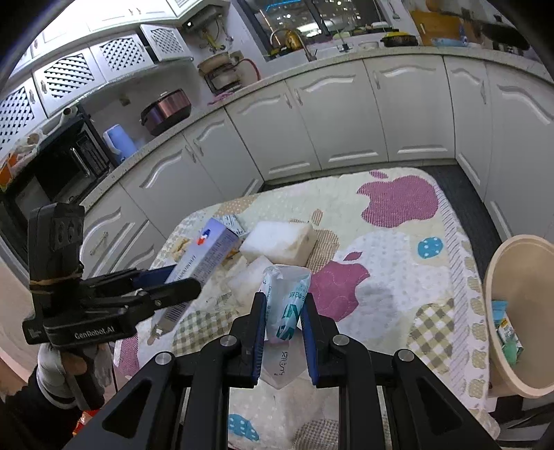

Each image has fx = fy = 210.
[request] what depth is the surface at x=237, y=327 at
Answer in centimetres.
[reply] Depth: 9.2 cm.
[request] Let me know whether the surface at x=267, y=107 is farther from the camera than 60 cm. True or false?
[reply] True
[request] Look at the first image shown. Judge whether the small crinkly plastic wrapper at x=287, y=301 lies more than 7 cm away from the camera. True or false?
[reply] True
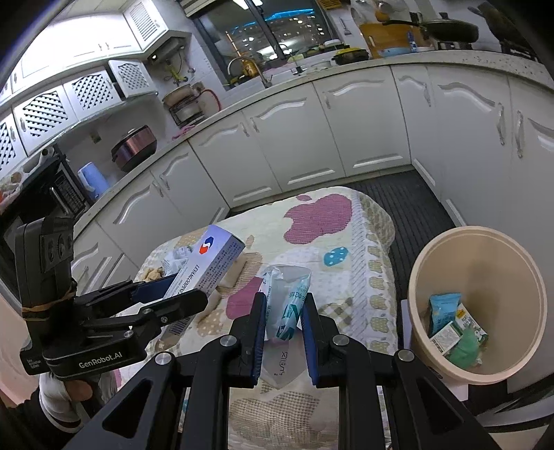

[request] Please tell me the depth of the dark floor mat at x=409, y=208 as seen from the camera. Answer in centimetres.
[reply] 94.7 cm, roughly.
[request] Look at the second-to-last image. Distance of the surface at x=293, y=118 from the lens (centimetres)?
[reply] Approximately 113.2 cm.
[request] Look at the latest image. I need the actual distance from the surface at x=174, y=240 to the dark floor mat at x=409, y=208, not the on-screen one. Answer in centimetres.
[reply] Best guess: 105.9 cm.
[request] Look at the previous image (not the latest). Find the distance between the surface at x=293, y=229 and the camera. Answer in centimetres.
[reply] I'd estimate 27.0 cm.
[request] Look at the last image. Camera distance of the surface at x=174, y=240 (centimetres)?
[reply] Approximately 55.2 cm.
